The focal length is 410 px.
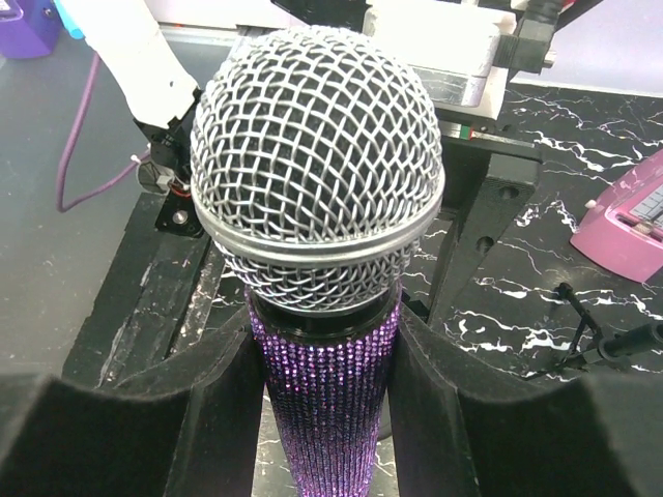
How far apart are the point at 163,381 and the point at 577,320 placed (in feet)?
1.662

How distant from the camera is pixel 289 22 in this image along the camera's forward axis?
0.684 metres

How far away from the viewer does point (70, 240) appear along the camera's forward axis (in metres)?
0.564

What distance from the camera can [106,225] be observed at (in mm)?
571

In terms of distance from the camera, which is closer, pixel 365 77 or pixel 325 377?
pixel 365 77

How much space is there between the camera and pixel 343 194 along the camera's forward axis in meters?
0.068

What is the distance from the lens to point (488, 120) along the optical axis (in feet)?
0.551

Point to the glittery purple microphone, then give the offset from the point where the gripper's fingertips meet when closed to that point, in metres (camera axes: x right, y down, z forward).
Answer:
[316,155], offset (-0.001, -0.036, -0.083)

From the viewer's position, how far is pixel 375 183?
0.228 feet

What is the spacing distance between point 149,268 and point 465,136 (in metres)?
0.474

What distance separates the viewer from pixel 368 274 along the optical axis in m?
0.077

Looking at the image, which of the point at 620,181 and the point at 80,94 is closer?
the point at 620,181

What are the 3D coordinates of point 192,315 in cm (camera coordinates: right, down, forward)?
(-17.7, 7.9, 51.3)

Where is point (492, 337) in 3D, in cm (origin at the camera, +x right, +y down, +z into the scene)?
(18.5, 9.7, 46.6)

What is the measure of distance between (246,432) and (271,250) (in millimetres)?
58

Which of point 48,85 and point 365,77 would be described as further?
point 48,85

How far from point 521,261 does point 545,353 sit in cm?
11.3

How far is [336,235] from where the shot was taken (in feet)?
0.230
